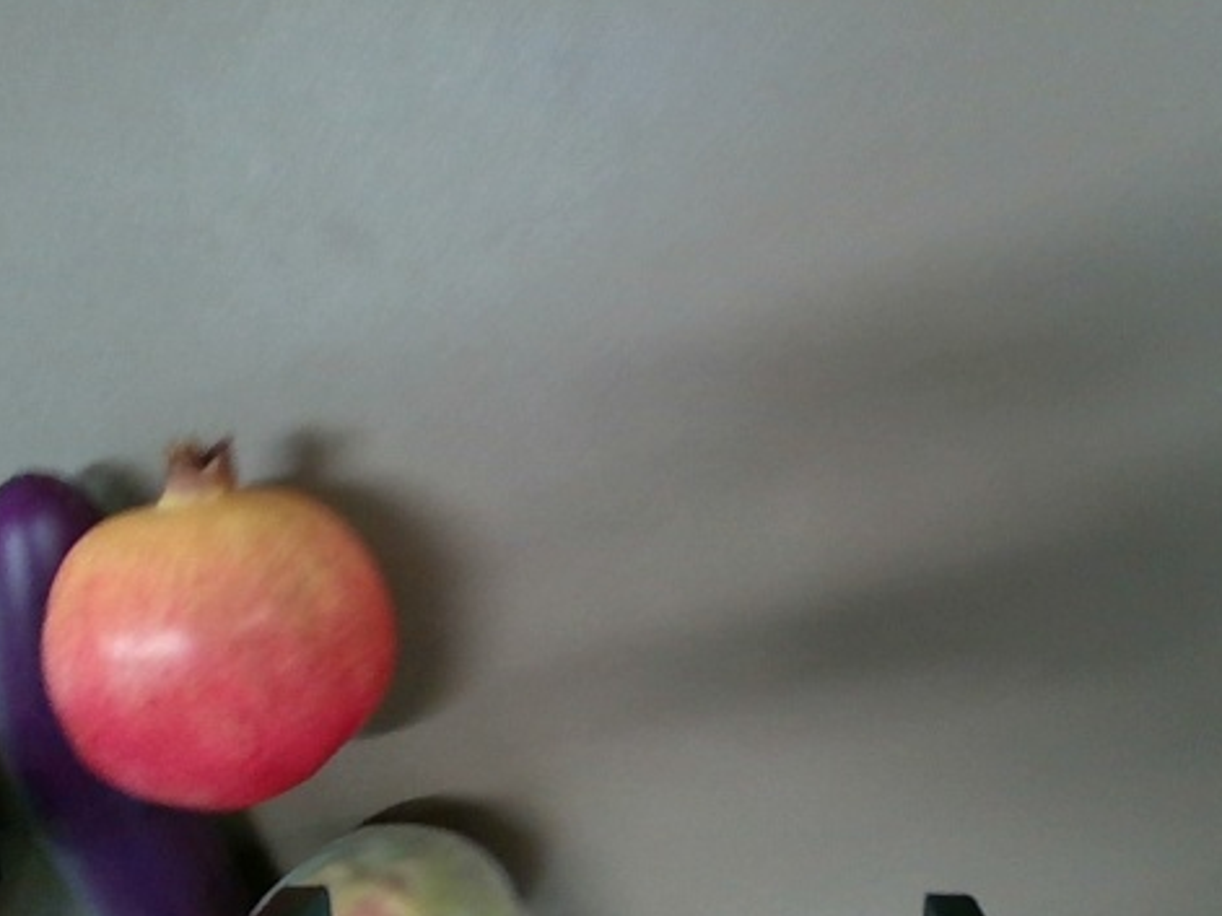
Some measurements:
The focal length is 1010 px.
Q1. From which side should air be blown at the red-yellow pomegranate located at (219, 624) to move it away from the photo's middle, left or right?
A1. right

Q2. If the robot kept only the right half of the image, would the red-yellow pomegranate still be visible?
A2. no

